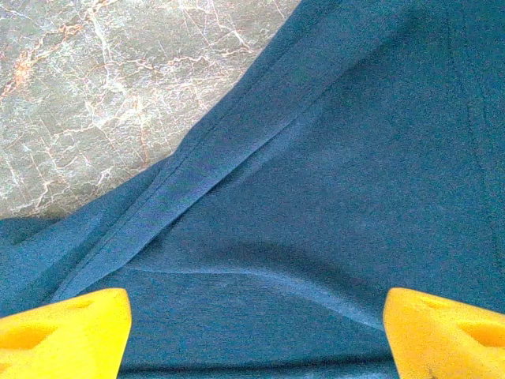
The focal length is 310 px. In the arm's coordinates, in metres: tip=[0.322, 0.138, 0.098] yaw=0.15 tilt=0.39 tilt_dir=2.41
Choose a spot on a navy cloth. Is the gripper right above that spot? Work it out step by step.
Navy cloth: at (341, 181)
Where the gripper would land: (293, 229)
Offset right in the picture: about 0.024 m
Offset up in the picture: about 0.028 m
Picture right, in the arm's axes = (cos(yaw), sin(yaw)) = (cos(0.15), sin(0.15)) = (0.989, 0.149)
Picture up, in the arm's axes = (-sin(yaw), cos(yaw)) = (-0.149, 0.989)
Move = offset right * picture right + offset up * picture up = 0.024 * (0.989, 0.149) + 0.028 * (-0.149, 0.989) = (0.020, 0.031) m
New position = tip + move = (0.322, 0.138) + (0.020, 0.031) = (0.342, 0.169) m
Distance to move = sqrt(0.020^2 + 0.031^2) = 0.037 m
Lined up (within 0.02 m)? 0.037 >= 0.02, so no
